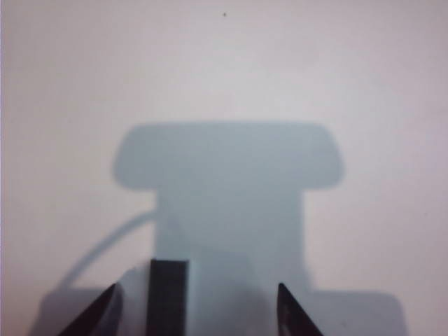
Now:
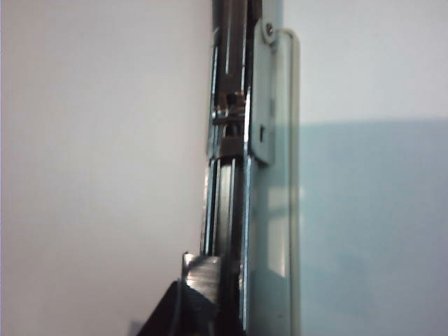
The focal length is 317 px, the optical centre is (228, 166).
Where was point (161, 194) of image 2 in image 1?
out of view
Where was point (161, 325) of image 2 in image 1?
on the gripper
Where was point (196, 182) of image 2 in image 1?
out of view
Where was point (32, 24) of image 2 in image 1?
out of view
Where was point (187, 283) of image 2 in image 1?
moved
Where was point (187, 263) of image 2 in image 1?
moved
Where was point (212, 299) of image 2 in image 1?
moved
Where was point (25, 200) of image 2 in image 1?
out of view
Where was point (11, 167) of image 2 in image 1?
out of view
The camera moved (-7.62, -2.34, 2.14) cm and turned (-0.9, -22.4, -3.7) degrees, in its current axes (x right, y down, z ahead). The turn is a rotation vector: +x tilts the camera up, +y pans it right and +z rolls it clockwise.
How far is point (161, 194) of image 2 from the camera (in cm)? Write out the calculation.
Match in image 1: out of view, so can't triangulate
Depth by eye ≈ 15.2 cm
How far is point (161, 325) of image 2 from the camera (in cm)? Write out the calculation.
Match in image 1: it moves with the camera, so can't triangulate
Depth by eye ≈ 7.8 cm
